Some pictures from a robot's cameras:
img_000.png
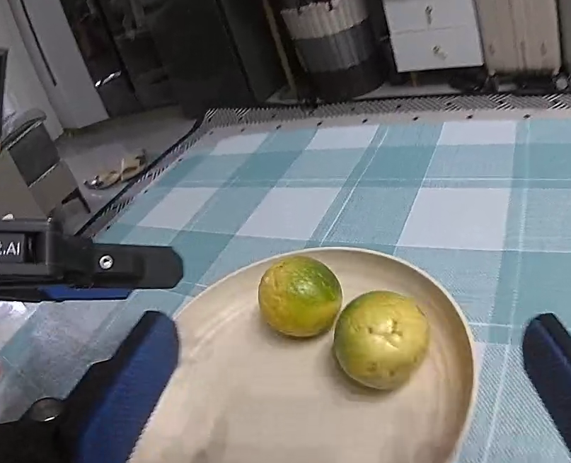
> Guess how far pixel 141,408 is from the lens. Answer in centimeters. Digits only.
9.4
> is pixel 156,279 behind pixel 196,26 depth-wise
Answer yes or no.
No
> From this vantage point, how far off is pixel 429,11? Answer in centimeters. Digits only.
140.0
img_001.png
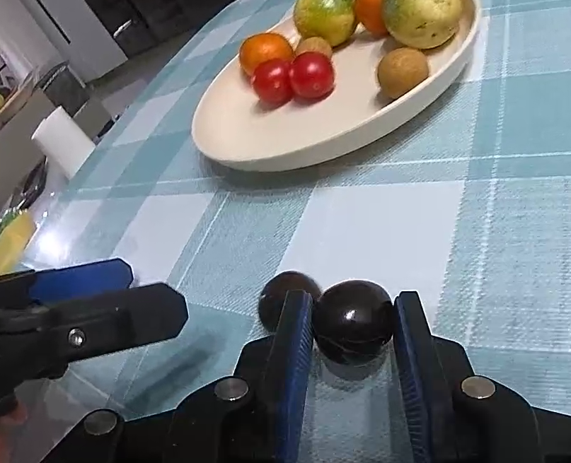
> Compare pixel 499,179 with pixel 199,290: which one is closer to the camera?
pixel 499,179
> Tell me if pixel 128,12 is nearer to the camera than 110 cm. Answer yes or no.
No
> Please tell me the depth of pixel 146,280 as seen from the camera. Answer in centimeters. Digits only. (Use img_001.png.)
24.4
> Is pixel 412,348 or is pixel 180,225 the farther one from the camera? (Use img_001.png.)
pixel 180,225
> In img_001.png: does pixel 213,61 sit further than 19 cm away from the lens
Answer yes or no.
Yes
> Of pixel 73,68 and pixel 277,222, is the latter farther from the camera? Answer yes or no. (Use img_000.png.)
No
